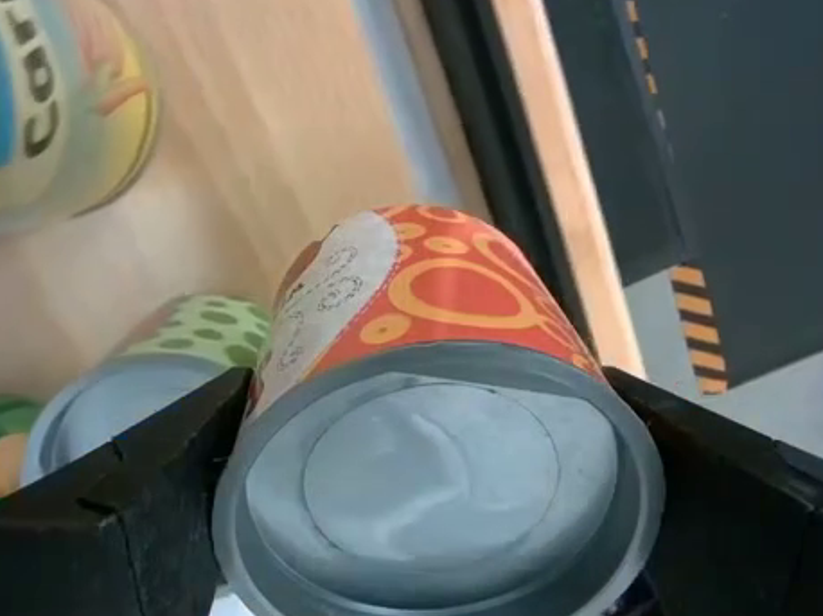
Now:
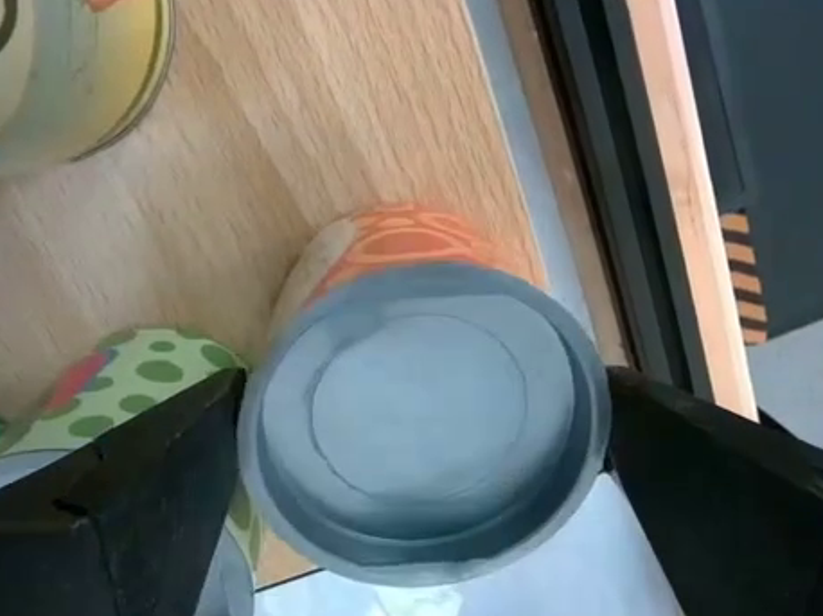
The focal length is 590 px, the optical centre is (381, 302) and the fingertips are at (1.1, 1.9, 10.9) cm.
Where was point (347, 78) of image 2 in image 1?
[295, 156]
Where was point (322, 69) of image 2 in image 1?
[275, 149]
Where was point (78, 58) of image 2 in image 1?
[89, 148]
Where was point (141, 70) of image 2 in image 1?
[132, 153]
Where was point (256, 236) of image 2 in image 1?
[218, 272]
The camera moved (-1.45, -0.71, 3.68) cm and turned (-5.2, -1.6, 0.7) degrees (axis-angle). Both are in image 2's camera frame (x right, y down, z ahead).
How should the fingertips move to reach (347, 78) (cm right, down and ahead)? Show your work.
Same point in image 1: (295, 156)
Lens distortion: small
Corrected for the turn = (295, 156) rotated by (5.2, 1.6, -0.7) degrees = (308, 99)
Parallax in x = 308 − 347 = -39 px
Pixels from centre = 308 − 381 = -73 px
Depth = (focal length × move right − pixels from centre × move ahead) / parallax = (590 × (-1.45) − (-73) × 3.68) / (-39) = (-855.5 − (-268.64)) / (-39) = -586.86 / (-39) = 15.0 cm
Right of the camera = (x − centre x) × depth / focal length = (347 − 381) × 15.0 / 590 = -0.9 cm
Down from the camera = (y − centre y) × depth / focal length = (78 − 302) × 15.0 / 590 = -5.7 cm
From the fingertips = (right, down, depth) − fingertips = (-0.9, -5.7, 15.0) − (1.1, 1.9, 10.9) = (-2.0, -7.6, 4.1) cm
Between the fingers? no
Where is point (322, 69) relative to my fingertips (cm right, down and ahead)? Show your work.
Same point in image 1: (275, 149)
Lens distortion: small
Corrected for the turn = (275, 149) rotated by (5.2, 1.6, -0.7) degrees = (287, 92)
Parallax in x = 287 − 322 = -35 px
Pixels from centre = 287 − 381 = -94 px
Depth = (focal length × move right − pixels from centre × move ahead) / parallax = (590 × (-1.45) − (-94) × 3.68) / (-35) = (-855.5 − (-345.92)) / (-35) = -509.58 / (-35) = 14.6 cm
Right of the camera = (x − centre x) × depth / focal length = (322 − 381) × 14.6 / 590 = -1.5 cm
Down from the camera = (y − centre y) × depth / focal length = (69 − 302) × 14.6 / 590 = -5.8 cm
From the fingertips = (right, down, depth) − fingertips = (-1.5, -5.8, 14.6) − (1.1, 1.9, 10.9) = (-2.6, -7.7, 3.7) cm
Between the fingers? no
